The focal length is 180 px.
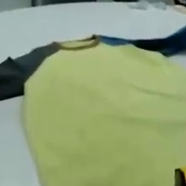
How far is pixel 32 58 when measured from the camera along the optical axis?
398 mm

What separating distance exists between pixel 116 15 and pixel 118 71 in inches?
22.00

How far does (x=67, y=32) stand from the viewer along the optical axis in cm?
56.7

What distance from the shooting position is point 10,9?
224.9cm

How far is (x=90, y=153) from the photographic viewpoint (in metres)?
0.213

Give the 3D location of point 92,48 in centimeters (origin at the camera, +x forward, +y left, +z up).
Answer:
(45.6, 0.0, 11.5)

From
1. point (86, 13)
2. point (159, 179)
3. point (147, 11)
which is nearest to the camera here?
point (159, 179)

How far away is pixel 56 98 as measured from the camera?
29.2 centimetres

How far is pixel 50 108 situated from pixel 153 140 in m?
0.157

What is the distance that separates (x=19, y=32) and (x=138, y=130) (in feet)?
1.738

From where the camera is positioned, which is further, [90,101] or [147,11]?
[147,11]

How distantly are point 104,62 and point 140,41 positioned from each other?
5.98 inches

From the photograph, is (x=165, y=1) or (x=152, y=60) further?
(x=165, y=1)

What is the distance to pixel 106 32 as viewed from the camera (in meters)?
0.581

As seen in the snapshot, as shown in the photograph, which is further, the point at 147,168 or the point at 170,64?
the point at 170,64

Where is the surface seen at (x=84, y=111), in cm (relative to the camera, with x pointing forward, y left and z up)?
(27.1, 1.2, -2.7)

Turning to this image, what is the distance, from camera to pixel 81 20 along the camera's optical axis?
0.695 meters

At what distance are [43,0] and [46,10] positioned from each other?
1.581 m

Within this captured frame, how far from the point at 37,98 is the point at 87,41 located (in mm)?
261

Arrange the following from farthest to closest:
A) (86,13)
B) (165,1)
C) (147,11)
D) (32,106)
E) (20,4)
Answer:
(20,4)
(165,1)
(147,11)
(86,13)
(32,106)

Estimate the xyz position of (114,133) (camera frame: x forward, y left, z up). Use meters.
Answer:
(0.240, -0.030, -0.055)

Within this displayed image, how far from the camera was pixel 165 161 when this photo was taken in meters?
0.204

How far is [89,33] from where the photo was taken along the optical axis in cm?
56.2
